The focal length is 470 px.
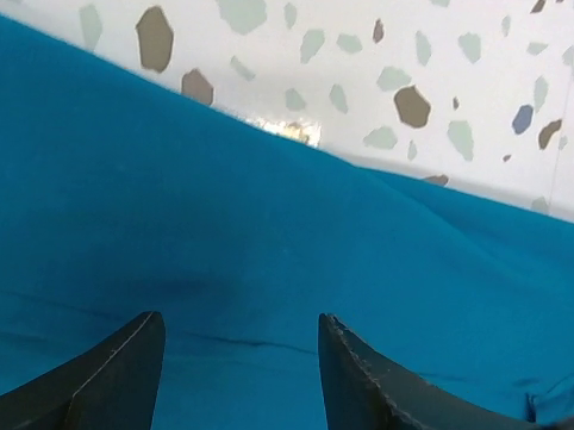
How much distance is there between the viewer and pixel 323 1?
0.182m

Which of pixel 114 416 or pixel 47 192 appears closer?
pixel 114 416

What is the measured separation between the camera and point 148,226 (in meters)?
0.162

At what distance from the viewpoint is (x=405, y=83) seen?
0.674 feet

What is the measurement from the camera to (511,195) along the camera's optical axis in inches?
9.71

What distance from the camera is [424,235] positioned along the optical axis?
0.708 feet

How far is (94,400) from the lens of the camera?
8.2 cm

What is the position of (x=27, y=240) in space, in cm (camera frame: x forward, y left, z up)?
(14.5, 8.4, -0.8)

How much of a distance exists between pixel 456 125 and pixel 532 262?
9.3 centimetres

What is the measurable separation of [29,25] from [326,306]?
0.492 ft

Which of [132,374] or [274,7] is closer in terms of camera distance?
[132,374]

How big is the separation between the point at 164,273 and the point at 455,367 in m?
0.166

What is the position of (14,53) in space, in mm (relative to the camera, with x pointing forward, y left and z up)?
(136, 81, 48)

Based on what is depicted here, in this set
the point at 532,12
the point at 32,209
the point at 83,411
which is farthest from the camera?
the point at 532,12

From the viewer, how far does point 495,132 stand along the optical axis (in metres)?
0.234

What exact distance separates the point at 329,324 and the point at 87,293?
3.34 inches

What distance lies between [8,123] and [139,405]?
0.306 ft

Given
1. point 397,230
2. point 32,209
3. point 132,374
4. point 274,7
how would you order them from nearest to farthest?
point 132,374 < point 32,209 < point 274,7 < point 397,230

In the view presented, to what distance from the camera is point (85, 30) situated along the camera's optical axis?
0.147 meters

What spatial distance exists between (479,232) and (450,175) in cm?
3.2

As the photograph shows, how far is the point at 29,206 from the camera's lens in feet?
0.472

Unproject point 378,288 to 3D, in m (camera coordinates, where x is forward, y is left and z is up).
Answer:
(0.212, -0.041, -0.034)

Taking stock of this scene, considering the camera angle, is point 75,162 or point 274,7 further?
point 274,7
